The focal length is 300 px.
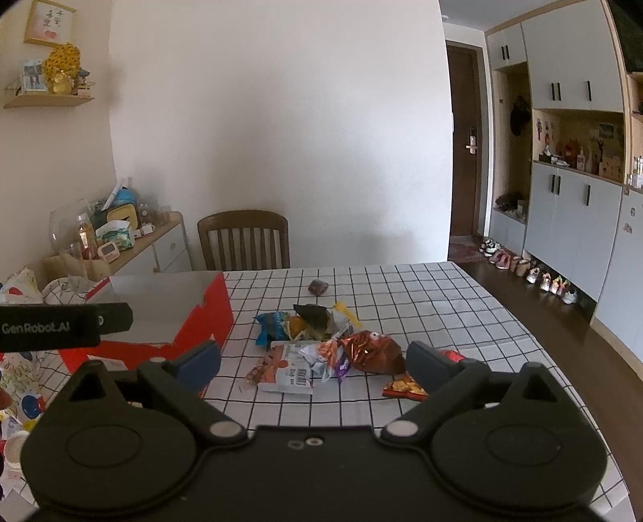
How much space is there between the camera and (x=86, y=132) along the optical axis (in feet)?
2.92

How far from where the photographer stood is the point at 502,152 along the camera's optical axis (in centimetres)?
234.2

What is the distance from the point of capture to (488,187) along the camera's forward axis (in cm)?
250.1

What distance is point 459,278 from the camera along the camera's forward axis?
61.6 cm

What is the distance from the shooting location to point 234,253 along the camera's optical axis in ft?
4.31

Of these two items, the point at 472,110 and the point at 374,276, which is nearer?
the point at 374,276

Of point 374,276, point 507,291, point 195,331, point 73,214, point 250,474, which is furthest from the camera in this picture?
point 507,291

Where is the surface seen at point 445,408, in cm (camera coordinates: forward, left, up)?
(6.2, -3.2, -3.3)

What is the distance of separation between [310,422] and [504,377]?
0.960 feet

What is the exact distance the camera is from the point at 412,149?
1.15m

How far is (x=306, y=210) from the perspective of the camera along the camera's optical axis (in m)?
1.27

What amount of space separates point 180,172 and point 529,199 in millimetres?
2483

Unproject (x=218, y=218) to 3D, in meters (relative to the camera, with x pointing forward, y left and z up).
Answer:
(1.239, 0.421, 0.237)

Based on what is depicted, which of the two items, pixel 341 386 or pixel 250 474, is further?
pixel 341 386

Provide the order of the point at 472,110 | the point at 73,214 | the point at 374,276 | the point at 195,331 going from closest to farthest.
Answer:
the point at 195,331 → the point at 374,276 → the point at 73,214 → the point at 472,110

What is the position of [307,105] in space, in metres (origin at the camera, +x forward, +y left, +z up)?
(1.079, 0.031, 0.681)

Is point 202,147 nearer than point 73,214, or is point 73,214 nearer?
point 73,214

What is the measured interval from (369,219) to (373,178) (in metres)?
0.18

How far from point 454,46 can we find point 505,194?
5.237ft

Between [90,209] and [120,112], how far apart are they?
1.660 ft

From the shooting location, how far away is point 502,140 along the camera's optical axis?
2.29 meters

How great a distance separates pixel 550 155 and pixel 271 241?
2246 mm

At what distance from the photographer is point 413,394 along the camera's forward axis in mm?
316
